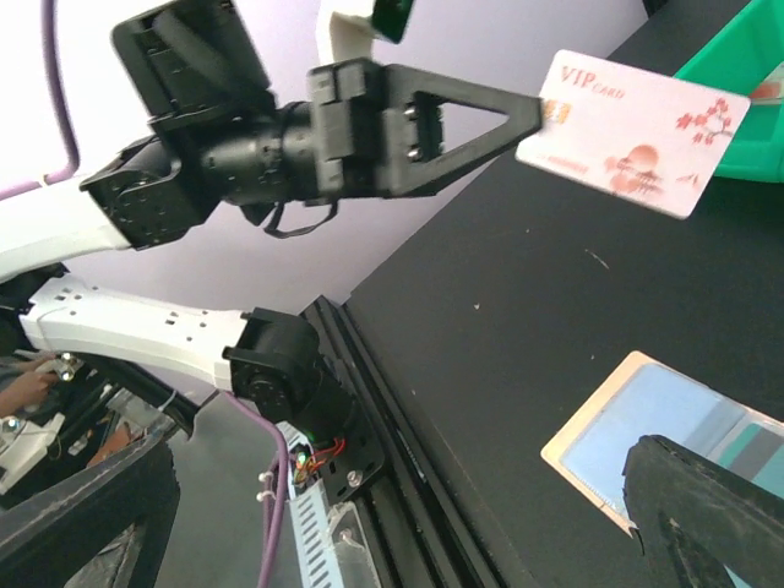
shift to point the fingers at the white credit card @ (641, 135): right by 10.8 cm and up by 4.3 cm
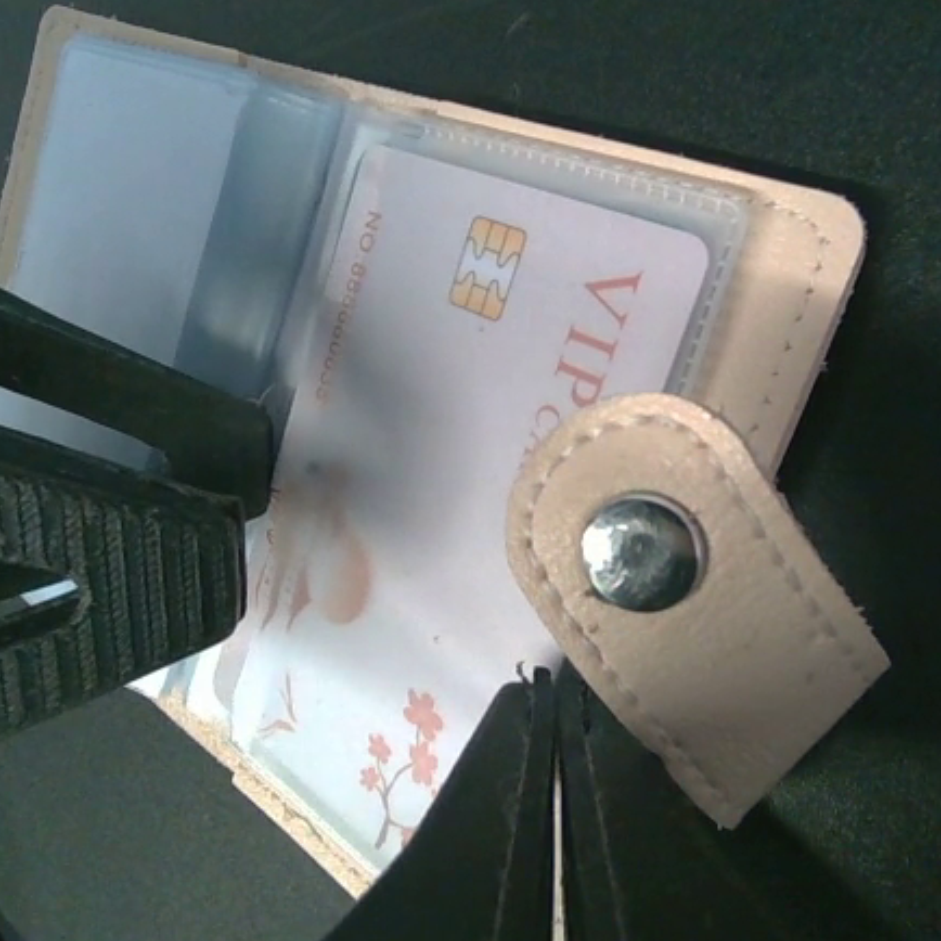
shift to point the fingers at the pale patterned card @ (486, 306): left by 0.9 cm and up by 4.0 cm
